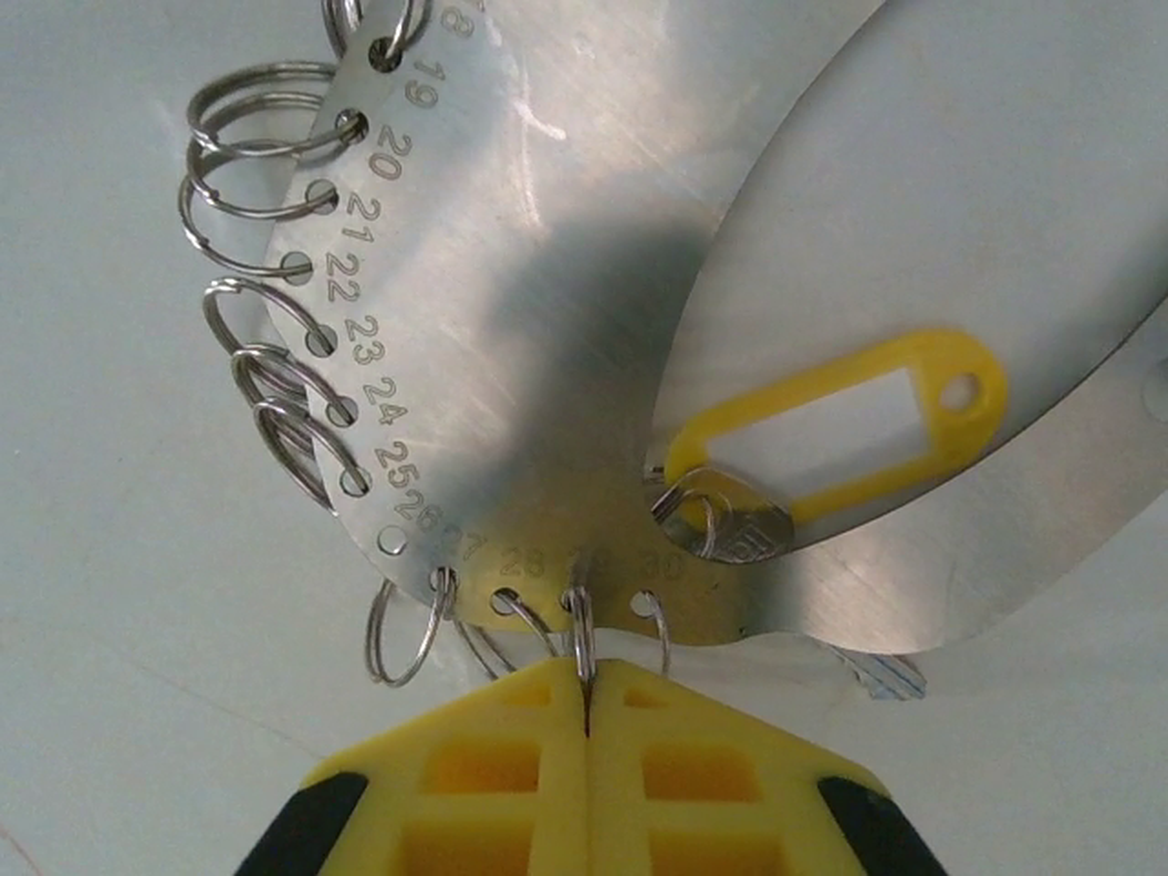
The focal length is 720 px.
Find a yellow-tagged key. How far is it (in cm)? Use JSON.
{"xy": [951, 378], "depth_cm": 10.0}
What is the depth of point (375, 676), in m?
0.120
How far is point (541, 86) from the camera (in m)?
0.083
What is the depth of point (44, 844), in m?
0.137
